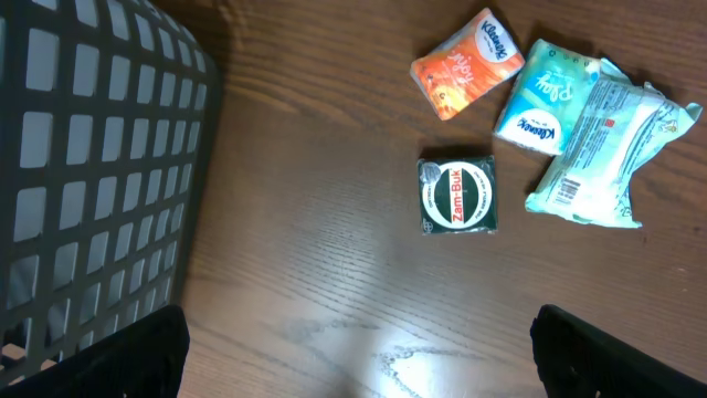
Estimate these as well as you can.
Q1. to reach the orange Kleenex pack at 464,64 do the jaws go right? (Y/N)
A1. Y

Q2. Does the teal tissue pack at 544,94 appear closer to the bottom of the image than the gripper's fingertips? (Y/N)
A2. N.

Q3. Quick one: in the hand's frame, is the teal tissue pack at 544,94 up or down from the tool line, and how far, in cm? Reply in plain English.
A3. The gripper's vertical error to the teal tissue pack at 544,94, expressed in its own frame, is 2.5 cm up.

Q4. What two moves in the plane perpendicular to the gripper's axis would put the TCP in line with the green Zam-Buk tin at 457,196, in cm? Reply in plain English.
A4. The gripper should go 8.3 cm to the right and 5.5 cm down.

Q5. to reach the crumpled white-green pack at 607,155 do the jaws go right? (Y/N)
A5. Y

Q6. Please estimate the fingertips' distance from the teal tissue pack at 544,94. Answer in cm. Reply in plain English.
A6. roughly 24.9 cm

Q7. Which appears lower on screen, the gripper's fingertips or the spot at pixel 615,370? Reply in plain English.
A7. In the image, the spot at pixel 615,370 appears lower than the gripper's fingertips.

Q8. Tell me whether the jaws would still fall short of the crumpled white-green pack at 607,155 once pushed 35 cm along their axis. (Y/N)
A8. N

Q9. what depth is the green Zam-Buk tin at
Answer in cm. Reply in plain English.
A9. Estimated at 29.5 cm.

